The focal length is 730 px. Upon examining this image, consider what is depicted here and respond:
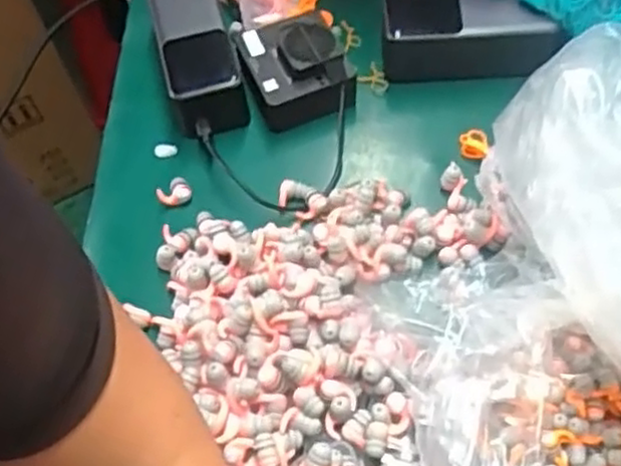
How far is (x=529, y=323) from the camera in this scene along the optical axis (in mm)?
401

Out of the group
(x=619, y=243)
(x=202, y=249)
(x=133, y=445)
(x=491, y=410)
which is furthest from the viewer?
(x=202, y=249)

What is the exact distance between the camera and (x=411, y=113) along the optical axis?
54.9 centimetres

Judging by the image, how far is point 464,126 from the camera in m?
0.539

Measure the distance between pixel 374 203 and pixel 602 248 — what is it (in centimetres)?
18.5

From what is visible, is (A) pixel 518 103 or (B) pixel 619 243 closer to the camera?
(B) pixel 619 243

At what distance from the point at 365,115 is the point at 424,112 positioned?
4.5 cm

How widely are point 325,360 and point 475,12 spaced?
0.952 ft

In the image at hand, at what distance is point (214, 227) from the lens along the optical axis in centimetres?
50.0

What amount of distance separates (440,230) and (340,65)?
14.2 cm

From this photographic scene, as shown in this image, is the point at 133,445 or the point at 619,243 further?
the point at 619,243

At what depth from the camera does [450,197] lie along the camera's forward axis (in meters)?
0.504

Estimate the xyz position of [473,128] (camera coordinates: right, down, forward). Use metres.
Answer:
(0.121, -0.078, 0.538)

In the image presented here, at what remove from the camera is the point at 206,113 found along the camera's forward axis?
1.772 feet

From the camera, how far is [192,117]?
1.796 ft

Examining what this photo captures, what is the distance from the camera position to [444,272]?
0.470 meters

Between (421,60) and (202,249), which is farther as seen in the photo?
(421,60)

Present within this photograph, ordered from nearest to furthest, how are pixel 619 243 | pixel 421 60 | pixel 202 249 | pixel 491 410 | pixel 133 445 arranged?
1. pixel 133 445
2. pixel 619 243
3. pixel 491 410
4. pixel 202 249
5. pixel 421 60

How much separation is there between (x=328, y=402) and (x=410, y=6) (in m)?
0.317

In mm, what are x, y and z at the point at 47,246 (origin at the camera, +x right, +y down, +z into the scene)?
(-93, 5, 259)

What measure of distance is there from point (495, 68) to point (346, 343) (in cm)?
25.3

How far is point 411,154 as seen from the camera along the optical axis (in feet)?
1.767

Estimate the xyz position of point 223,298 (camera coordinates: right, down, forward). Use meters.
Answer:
(-0.054, 0.041, 0.455)
